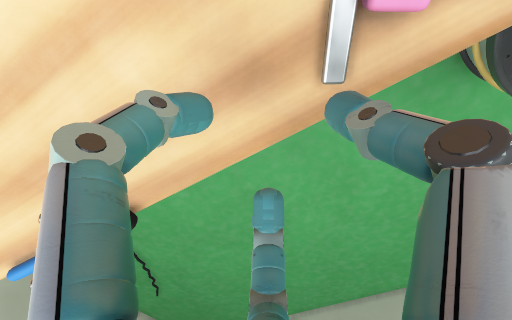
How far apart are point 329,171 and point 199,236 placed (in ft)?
2.708

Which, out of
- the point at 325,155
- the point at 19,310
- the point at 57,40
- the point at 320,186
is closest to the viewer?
the point at 57,40

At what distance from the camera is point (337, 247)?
5.187 feet

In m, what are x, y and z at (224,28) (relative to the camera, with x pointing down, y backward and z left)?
(-0.065, -0.134, 0.016)

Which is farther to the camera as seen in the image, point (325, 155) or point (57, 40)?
point (325, 155)

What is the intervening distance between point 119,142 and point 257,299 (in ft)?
0.309

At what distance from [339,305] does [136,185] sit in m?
2.219

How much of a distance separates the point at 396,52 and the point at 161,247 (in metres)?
1.713

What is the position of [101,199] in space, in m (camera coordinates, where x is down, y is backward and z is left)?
(0.009, -0.062, 0.036)

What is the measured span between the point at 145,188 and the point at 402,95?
1025 millimetres

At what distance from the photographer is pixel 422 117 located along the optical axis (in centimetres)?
8.3

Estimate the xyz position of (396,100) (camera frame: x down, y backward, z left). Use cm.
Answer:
(-21.9, -99.5, -51.7)

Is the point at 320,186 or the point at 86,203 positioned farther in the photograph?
the point at 320,186

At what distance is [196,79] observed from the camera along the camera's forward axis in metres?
0.151

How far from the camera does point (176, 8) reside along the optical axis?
0.129m

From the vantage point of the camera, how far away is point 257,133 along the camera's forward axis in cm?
17.3

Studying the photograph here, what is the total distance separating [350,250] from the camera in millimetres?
1597

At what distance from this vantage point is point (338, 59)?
0.138 m

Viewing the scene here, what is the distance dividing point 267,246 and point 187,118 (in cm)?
7.8

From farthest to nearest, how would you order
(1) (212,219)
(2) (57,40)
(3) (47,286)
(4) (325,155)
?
(1) (212,219)
(4) (325,155)
(2) (57,40)
(3) (47,286)

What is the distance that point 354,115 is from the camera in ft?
0.330

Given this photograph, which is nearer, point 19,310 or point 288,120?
point 288,120

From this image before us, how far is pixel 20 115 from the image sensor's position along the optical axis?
0.168m
